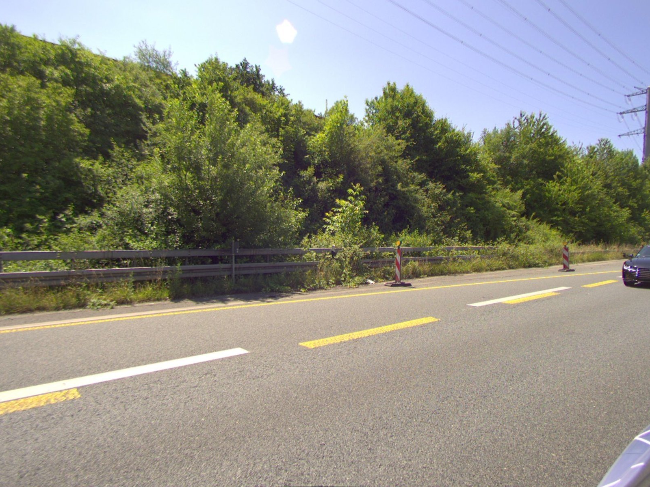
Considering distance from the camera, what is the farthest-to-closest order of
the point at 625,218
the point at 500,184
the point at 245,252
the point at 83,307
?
the point at 625,218 > the point at 500,184 > the point at 245,252 > the point at 83,307

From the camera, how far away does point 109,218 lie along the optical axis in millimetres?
11529

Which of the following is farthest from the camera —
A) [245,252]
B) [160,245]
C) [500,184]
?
[500,184]

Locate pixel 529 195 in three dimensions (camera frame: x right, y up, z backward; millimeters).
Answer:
(19131, 4391, -37768)

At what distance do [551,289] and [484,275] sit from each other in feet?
16.9

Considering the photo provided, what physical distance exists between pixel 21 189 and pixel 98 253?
13.2 feet

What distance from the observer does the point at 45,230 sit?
34.9ft

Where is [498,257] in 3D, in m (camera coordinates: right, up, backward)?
(9.15, -0.70, -21.30)

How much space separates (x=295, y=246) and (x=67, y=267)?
23.0ft

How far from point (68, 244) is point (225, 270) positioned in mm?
3771

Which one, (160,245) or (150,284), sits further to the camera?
(160,245)

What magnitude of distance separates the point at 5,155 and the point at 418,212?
60.3ft

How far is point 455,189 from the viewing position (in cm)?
2778

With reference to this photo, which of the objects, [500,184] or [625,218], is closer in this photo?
[500,184]

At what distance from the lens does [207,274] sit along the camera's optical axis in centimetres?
1110

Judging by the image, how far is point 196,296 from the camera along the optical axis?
34.0 feet

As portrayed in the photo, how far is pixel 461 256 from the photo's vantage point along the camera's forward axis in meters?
19.3

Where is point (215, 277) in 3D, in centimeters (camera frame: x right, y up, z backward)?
(-306, -91, -1123)

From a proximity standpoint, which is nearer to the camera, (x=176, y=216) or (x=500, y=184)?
(x=176, y=216)

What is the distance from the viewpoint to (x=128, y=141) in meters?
16.3

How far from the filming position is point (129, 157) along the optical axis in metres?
14.5

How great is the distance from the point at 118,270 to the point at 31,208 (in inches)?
142

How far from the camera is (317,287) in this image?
1234 cm
